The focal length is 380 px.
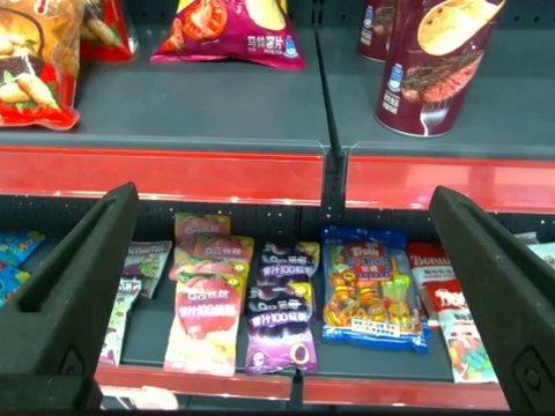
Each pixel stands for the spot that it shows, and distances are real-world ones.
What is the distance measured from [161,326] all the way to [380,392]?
1.140ft

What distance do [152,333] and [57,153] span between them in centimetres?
38.7

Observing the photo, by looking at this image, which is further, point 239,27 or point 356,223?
point 356,223

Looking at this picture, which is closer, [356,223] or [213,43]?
[213,43]

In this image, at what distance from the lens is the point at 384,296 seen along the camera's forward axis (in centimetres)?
61.9

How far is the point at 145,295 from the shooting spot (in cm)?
63.1

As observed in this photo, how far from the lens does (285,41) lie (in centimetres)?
39.7

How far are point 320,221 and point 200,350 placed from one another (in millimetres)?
323

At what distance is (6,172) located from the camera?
294mm

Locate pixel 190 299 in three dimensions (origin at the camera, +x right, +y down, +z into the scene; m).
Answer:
(-0.136, 0.144, 0.586)

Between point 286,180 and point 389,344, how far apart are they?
15.82 inches

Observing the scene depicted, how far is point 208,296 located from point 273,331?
113mm

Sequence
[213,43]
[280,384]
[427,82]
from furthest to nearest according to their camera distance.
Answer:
[280,384] > [213,43] > [427,82]

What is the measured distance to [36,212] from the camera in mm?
732

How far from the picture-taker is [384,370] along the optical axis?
1.844 ft

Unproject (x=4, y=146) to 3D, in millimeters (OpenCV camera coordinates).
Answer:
(-214, -48, 288)

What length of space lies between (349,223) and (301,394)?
0.320 metres

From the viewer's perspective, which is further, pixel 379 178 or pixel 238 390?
pixel 238 390

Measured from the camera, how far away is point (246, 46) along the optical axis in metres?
0.395

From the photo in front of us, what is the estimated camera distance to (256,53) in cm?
40.0

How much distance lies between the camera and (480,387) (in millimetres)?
558

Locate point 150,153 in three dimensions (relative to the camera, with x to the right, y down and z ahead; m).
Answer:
(-0.097, -0.042, 0.288)

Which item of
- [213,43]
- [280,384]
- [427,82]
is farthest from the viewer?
[280,384]
